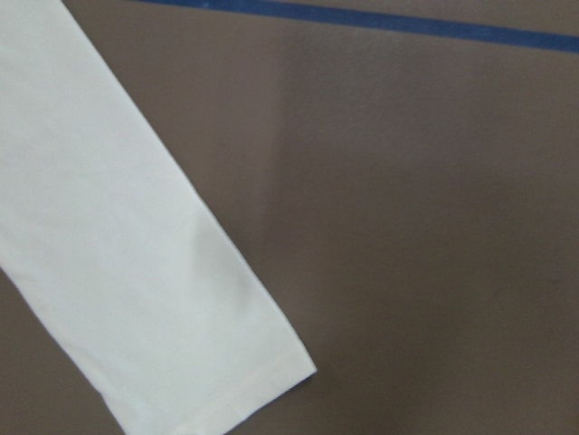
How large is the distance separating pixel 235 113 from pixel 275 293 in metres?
0.112

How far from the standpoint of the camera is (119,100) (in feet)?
0.865

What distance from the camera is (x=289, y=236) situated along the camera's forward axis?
0.821ft

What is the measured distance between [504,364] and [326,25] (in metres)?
0.224

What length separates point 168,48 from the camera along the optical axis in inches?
10.38

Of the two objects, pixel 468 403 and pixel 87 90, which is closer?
pixel 468 403

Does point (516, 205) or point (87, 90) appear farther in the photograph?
point (87, 90)

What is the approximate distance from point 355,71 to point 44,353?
25.7 centimetres

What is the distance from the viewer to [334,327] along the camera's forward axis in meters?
0.245

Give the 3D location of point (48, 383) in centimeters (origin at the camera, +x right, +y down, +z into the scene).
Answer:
(-14.9, 10.3, 25.6)

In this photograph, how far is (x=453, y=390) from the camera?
0.779 feet

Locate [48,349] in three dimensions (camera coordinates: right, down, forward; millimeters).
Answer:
(-150, 82, 258)

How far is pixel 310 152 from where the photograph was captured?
252 mm

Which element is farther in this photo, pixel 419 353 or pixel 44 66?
pixel 44 66

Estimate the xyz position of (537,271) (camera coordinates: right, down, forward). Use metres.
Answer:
(0.140, 0.031, 0.237)

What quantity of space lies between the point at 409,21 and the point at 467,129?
0.243ft

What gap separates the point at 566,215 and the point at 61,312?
305 mm

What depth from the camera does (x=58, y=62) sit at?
0.270 meters

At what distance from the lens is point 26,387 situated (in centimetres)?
25.7

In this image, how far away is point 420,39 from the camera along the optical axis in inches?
9.88

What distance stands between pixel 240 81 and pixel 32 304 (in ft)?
0.624
